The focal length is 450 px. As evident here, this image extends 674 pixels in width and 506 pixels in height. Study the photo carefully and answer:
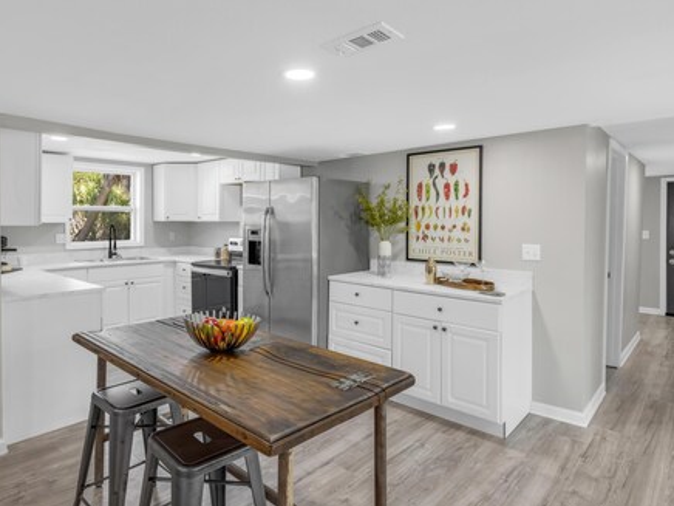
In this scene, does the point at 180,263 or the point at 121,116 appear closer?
the point at 121,116

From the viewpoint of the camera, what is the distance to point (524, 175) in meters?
3.61

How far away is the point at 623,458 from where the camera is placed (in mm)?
3056

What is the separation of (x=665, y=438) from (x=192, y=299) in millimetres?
4370

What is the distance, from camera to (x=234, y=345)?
79.6 inches

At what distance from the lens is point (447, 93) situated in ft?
7.92

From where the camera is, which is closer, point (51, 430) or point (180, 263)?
point (51, 430)

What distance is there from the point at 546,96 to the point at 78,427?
11.9 ft

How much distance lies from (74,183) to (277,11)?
4832mm

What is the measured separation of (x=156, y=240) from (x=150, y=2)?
5060 millimetres

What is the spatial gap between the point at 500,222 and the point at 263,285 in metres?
2.16

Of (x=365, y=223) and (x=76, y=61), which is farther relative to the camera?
(x=365, y=223)

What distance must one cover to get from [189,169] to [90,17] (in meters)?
4.54

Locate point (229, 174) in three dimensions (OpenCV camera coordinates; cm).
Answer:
(-134, -98, 542)

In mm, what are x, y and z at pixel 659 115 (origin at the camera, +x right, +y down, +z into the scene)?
(2043, -894, 3113)

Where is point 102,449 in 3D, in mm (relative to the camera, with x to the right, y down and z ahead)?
(-1256, 1046, 2343)

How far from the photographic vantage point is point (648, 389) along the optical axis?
14.1 feet

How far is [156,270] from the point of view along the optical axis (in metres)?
5.36

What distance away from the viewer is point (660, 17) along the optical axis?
5.21 feet

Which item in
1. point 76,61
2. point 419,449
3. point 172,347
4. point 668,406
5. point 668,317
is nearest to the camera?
point 76,61

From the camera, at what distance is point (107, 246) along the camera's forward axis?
5.43m

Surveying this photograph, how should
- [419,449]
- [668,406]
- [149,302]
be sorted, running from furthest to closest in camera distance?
[149,302]
[668,406]
[419,449]

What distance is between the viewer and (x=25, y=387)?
281 cm
